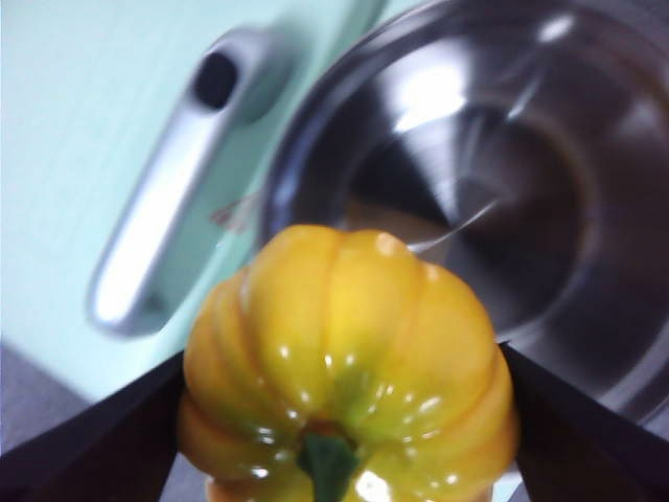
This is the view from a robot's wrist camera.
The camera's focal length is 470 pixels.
(1) quick q: the pumpkin at pixel (345, 357) under 40 mm from the cam? (Y/N)
Solution: N
(2) Work out how far the spot at pixel (489, 282) is from the camera's viewpoint.
Solution: approximately 211 mm
(3) What depth would a depth sensor at the camera report for the spot at pixel (453, 209)?
Solution: approximately 211 mm
(4) Let me know the depth of the spot at pixel (154, 441).
Solution: approximately 99 mm
(5) How much distance separates the camera from the spot at pixel (53, 157)?
Solution: approximately 222 mm
(6) Who is nearer to the camera, the spot at pixel (157, 484) or the spot at pixel (552, 191)?
Solution: the spot at pixel (157, 484)
